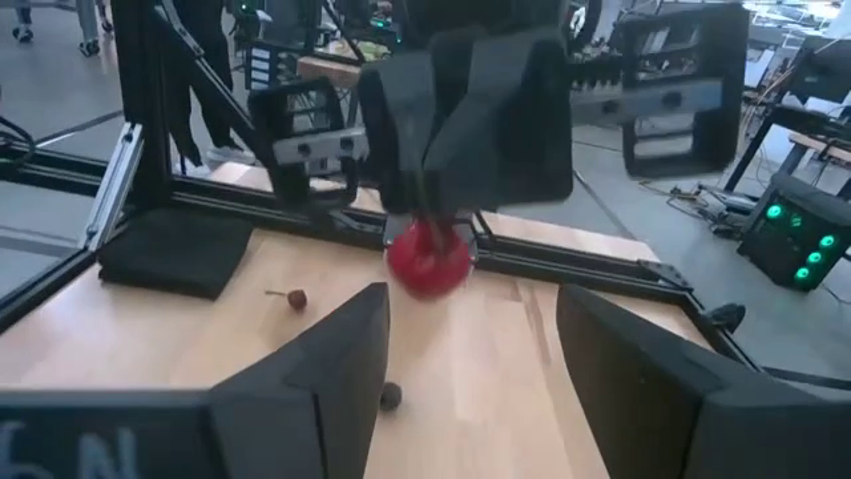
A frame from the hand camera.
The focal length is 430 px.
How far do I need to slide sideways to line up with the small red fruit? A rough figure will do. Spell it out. One centimetre to the left.
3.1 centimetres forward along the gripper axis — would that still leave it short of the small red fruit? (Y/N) N.
